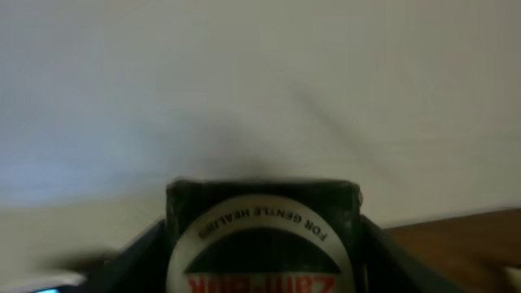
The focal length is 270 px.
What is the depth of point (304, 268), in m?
0.064
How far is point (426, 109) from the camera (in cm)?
24.2
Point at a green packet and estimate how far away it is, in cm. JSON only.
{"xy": [264, 234], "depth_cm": 6.5}
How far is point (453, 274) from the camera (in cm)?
30.9
